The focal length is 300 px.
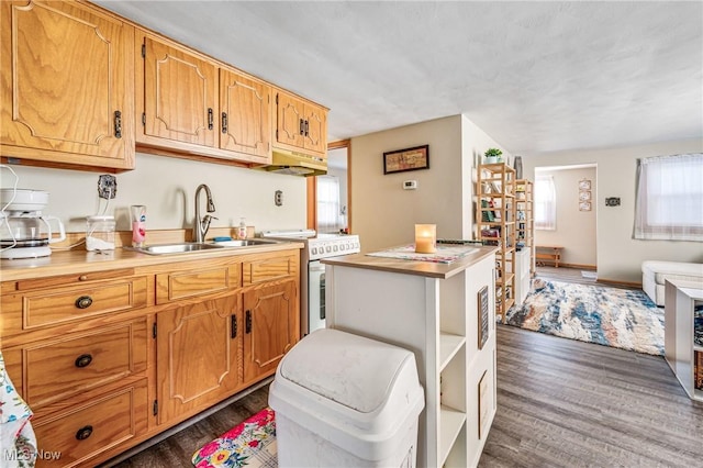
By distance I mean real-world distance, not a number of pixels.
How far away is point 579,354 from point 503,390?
109cm

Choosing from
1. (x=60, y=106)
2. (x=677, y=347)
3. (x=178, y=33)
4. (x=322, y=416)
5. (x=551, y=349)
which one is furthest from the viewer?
(x=551, y=349)

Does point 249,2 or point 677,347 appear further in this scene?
point 677,347

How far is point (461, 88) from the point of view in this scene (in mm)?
2617

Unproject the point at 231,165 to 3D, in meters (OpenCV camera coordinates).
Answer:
(-1.05, -0.60, 2.60)

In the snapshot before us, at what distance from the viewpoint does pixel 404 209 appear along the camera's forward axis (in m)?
3.79

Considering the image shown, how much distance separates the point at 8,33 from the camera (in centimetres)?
134

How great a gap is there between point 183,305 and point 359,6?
1.88 m

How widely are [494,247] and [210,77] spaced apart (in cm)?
222

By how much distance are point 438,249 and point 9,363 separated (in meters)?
1.90

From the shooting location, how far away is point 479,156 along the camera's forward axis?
12.7 ft

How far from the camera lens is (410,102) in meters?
2.94

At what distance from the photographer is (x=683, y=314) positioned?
209cm

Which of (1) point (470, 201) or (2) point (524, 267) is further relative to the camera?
(2) point (524, 267)

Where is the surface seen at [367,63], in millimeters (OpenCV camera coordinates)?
(116, -1249, 2182)

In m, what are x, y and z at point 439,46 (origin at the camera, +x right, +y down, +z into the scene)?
(0.58, -1.23, 1.96)

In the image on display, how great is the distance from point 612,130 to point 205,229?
16.7ft

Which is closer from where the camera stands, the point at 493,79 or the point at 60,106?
the point at 60,106

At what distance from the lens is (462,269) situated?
1.13 meters

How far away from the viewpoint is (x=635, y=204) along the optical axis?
5.03 m

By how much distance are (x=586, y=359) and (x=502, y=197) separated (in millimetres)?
1837

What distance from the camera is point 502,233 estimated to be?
3.53 m

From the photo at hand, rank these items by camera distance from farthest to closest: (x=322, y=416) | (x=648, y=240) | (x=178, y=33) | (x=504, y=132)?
(x=648, y=240) > (x=504, y=132) > (x=178, y=33) > (x=322, y=416)
